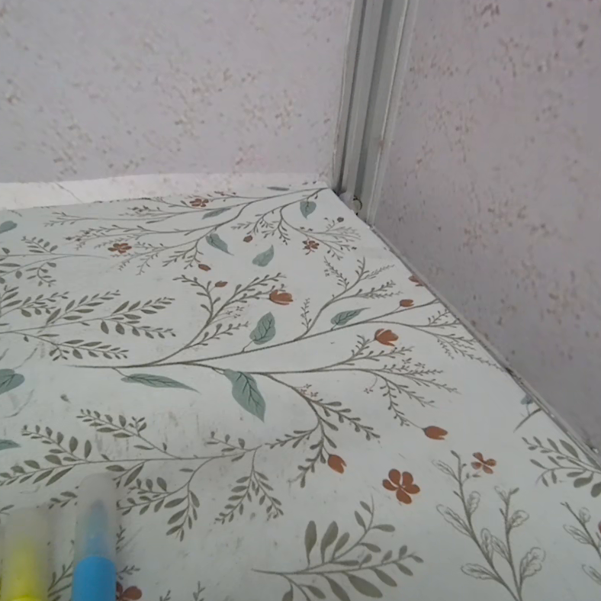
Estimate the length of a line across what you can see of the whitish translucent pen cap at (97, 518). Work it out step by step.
Real size ≈ 3.3 cm
Edges: (95, 556), (101, 474)
Size in pixels = √((101 - 95)² + (556 - 474)²) = 82 px
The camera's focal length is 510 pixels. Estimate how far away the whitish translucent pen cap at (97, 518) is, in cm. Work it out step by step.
Depth = focal length × real size / size in pixels = 510 × 3.3 / 82 = 20.5 cm
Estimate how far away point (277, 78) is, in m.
0.472
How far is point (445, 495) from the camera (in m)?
0.236
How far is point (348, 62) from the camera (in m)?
0.476
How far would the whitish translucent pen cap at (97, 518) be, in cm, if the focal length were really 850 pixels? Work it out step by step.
Depth = focal length × real size / size in pixels = 850 × 3.3 / 82 = 34.2 cm
